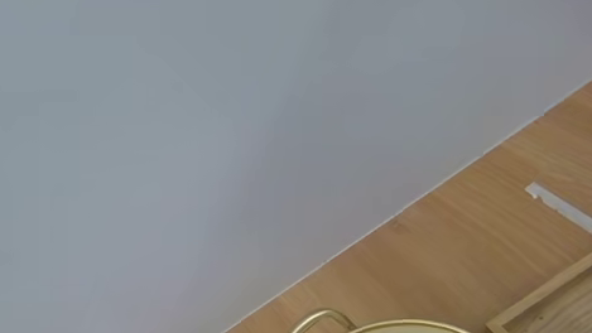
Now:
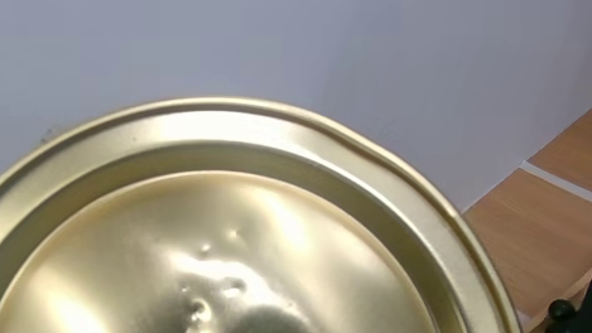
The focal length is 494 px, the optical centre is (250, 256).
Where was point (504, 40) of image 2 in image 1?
out of view
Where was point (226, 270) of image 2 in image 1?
out of view
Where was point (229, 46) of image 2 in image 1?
out of view
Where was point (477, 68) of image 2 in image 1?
out of view
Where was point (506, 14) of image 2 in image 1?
out of view
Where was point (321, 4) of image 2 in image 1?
out of view
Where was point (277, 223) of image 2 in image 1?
out of view
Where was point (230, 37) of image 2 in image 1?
out of view
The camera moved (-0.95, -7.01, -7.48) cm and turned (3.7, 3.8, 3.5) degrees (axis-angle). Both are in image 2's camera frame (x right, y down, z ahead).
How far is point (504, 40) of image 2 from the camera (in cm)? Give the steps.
Match in image 1: out of view, so can't triangulate
Estimated depth ≈ 45.8 cm
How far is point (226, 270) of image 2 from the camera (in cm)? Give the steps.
Match in image 1: out of view, so can't triangulate
Estimated depth ≈ 14.3 cm
